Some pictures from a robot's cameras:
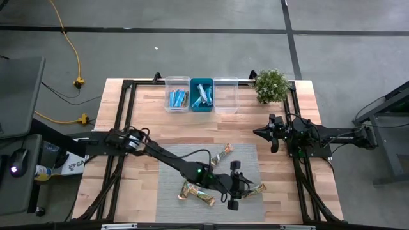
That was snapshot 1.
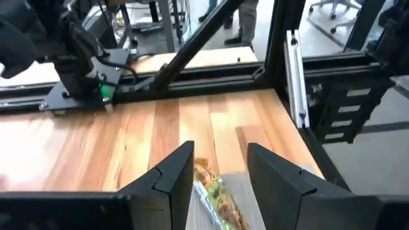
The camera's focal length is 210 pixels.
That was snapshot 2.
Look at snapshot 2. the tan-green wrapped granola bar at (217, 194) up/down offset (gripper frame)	Down by 99 mm.
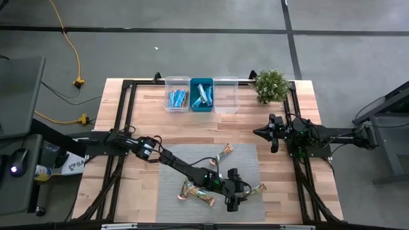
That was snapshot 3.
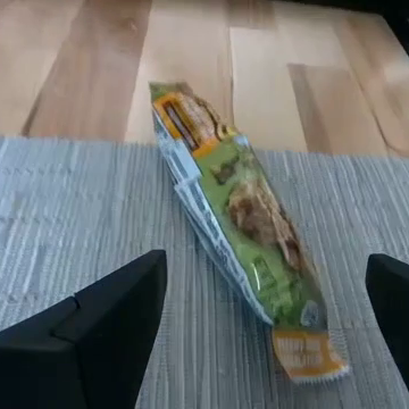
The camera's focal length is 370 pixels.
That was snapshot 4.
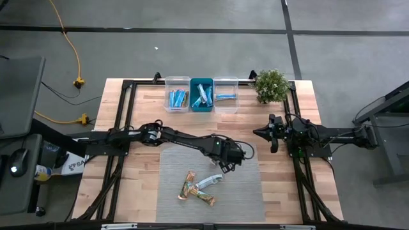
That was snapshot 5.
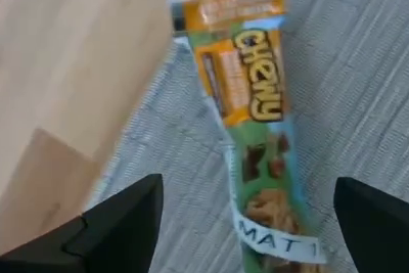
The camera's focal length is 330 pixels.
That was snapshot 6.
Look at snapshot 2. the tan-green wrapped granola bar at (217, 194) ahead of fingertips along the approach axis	84 mm.
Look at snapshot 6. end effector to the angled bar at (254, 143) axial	17 mm.
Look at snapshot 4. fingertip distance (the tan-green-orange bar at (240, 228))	17 mm.
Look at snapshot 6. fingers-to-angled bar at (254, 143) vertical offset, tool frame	Up by 11 mm.
